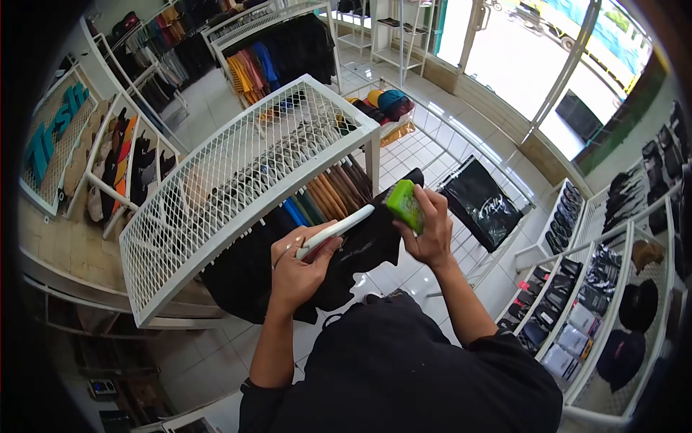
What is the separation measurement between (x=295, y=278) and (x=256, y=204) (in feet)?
0.892

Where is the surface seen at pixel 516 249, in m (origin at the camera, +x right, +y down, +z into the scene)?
(1.234, 0.271, 1.397)

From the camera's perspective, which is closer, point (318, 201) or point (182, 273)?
point (182, 273)

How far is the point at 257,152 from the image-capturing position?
549 millimetres

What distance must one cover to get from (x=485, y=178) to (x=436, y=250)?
2.915ft

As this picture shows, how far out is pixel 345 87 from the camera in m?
2.182

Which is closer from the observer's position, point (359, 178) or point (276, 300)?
point (276, 300)

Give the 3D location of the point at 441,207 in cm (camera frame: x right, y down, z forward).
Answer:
(13.2, -1.3, 33.6)

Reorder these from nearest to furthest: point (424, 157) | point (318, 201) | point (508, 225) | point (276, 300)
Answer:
point (276, 300), point (318, 201), point (508, 225), point (424, 157)

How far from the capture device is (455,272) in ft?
1.203

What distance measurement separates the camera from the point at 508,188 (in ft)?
3.191

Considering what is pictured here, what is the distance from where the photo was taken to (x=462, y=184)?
3.350 feet

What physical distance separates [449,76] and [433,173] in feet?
4.830

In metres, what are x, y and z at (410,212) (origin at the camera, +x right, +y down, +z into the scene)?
(0.075, -0.004, 0.321)

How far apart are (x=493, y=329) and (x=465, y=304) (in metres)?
0.089

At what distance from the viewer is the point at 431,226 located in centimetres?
31.9

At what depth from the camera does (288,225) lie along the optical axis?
69.1 centimetres

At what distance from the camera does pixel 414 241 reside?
35.6 centimetres

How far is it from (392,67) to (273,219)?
261.4cm

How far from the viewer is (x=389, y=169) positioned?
47.57 inches

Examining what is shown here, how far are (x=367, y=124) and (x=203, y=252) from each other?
1.730 feet

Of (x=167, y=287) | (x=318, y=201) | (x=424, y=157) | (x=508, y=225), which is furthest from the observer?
(x=424, y=157)
